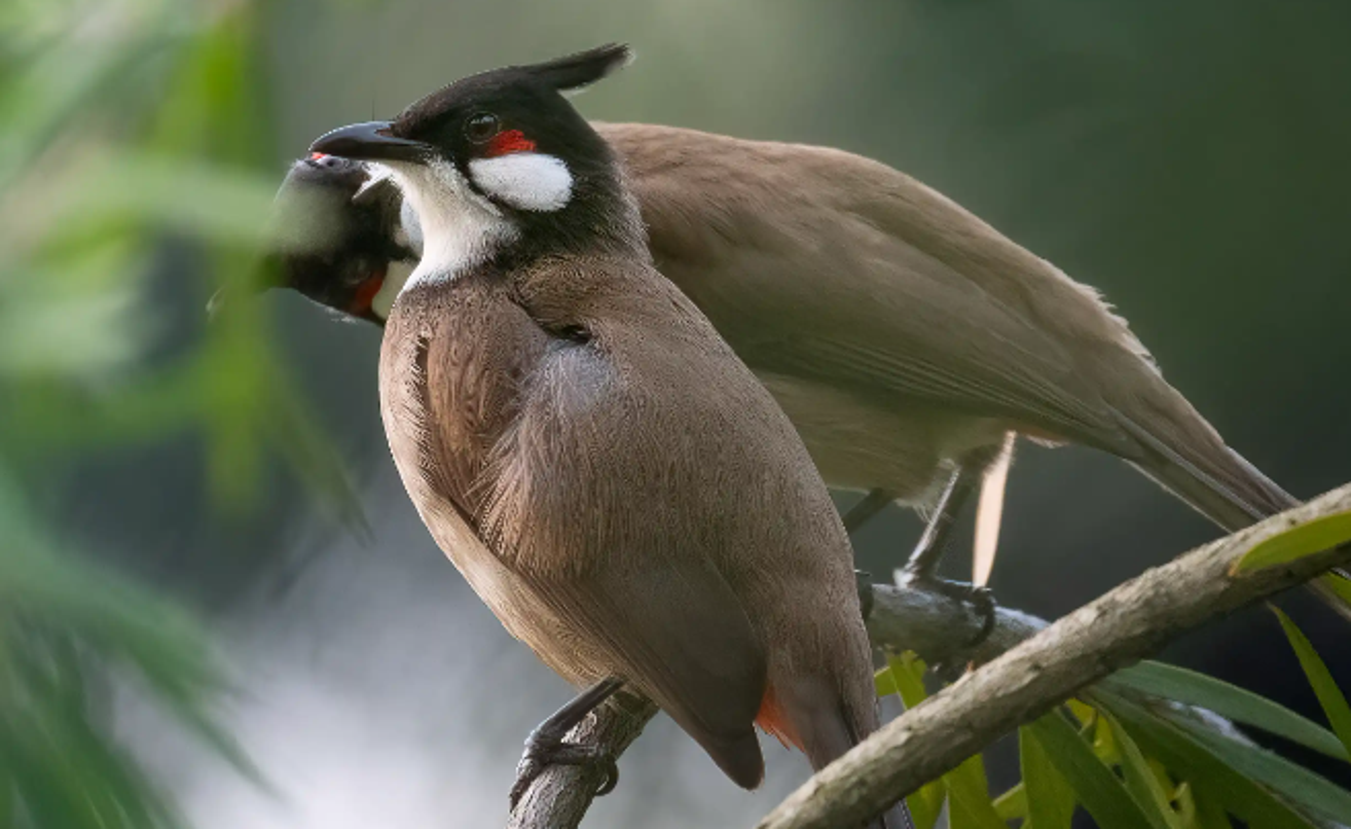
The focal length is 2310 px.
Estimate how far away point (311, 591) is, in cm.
41.3
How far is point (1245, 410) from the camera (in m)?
0.377
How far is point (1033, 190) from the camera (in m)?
0.388
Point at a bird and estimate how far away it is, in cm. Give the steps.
Position in the image: (881, 330)
Endpoints: (297, 165), (1341, 609)
Span in pixels = √((1341 - 297)² + (609 - 165)²) = 1134 px
Physical span ≈ 16.5 cm
Distance from the camera = focal length × physical span / span in pixels = 2310 × 16.5 / 1134 = 33.6 cm
